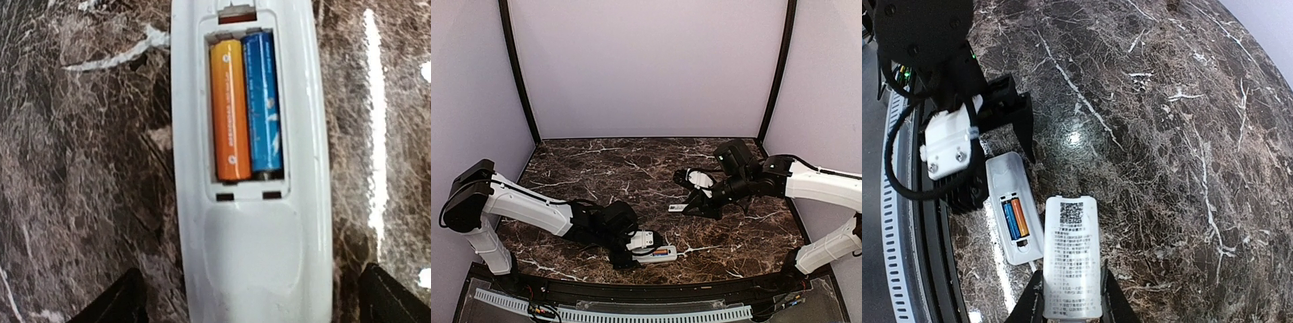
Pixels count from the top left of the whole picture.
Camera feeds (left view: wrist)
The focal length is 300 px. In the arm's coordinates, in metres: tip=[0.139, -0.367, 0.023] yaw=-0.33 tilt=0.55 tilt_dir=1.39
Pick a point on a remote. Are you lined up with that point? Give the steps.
Remote: pixel (303, 131)
Spot straight below the gripper: (253, 285)
Gap right in the image: about 0.016 m
Gap up in the image: about 0.050 m
Image right, in the arm's axes = (cos(yaw), sin(yaw)) = (cos(-0.33), sin(-0.33)) = (0.946, -0.324)
Image up, in the arm's axes = (-sin(yaw), cos(yaw)) = (0.324, 0.946)
Move = gap right * image right + gap up * image up = 0.016 * (0.946, -0.324) + 0.050 * (0.324, 0.946) = (0.031, 0.042) m
Target = tip + move = (0.139, -0.367) + (0.031, 0.042) = (0.170, -0.325) m
Length of the move = sqrt(0.031^2 + 0.042^2) = 0.052 m
Lined up (within 0.02 m)? 0.052 >= 0.02, so no
